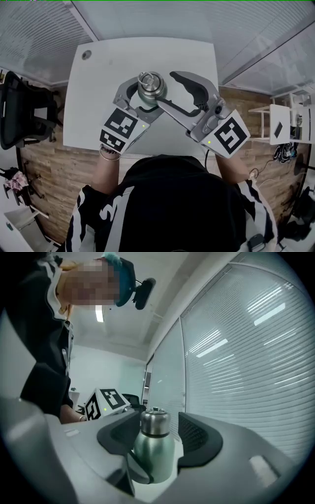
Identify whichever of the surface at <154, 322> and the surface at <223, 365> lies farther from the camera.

surface at <154, 322>

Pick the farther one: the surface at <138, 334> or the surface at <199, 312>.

surface at <138, 334>

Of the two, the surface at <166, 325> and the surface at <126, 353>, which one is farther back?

surface at <126, 353>

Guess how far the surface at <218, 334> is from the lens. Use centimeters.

42

